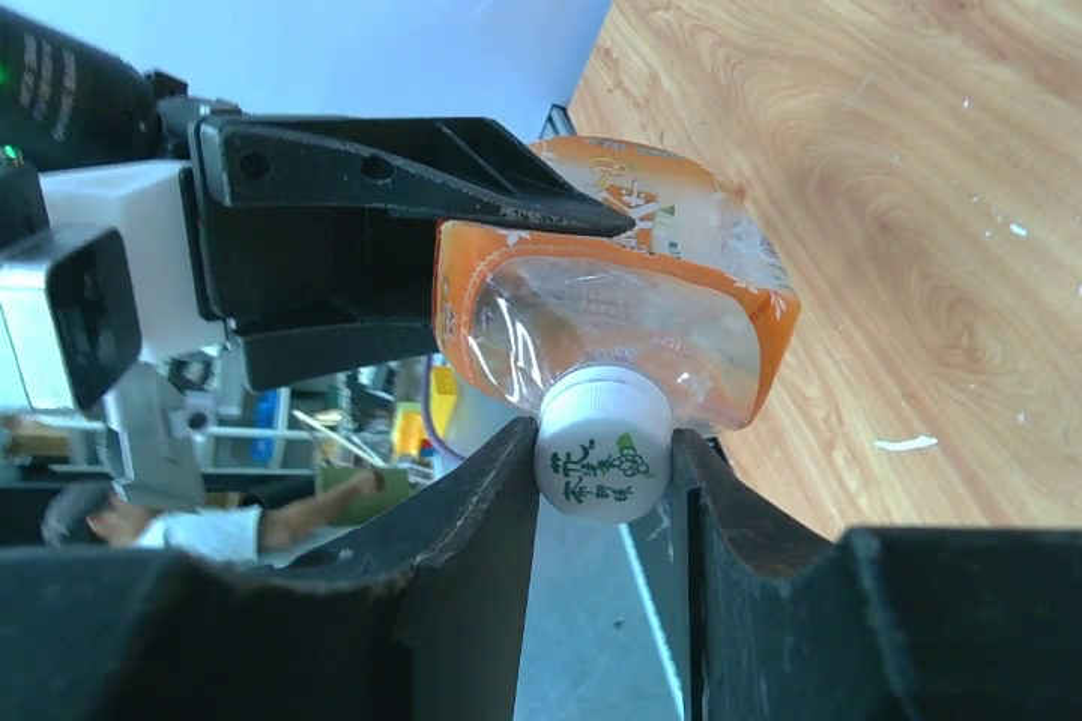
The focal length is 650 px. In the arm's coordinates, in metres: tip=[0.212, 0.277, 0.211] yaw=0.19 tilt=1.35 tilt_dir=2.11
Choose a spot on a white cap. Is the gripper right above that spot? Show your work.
White cap: at (603, 443)
Going straight down, the gripper lands at: (1042, 476)
Error right in the picture ≈ 0.013 m, ignoring height (the point only appears left of the landing spot because of the viewpoint)
Error up in the picture ≈ -0.005 m, ignoring height (the point only appears above the landing spot because of the viewpoint)
Picture right, in the arm's axes = (cos(yaw), sin(yaw)) = (cos(0.19), sin(0.19)) = (0.982, 0.189)
Picture up, in the arm's axes = (-sin(yaw), cos(yaw)) = (-0.189, 0.982)
Move = error right · picture right + error up · picture up = 0.013 · (0.982, 0.189) + (-0.005) · (-0.189, 0.982) = (0.014, -0.002) m
Goal = tip + move = (0.212, 0.277) + (0.014, -0.002) = (0.226, 0.275) m
Distance to move = √(0.014² + (-0.002)²) = 0.014 m
Lined up (within 0.02 m)? 0.014 < 0.02, so yes
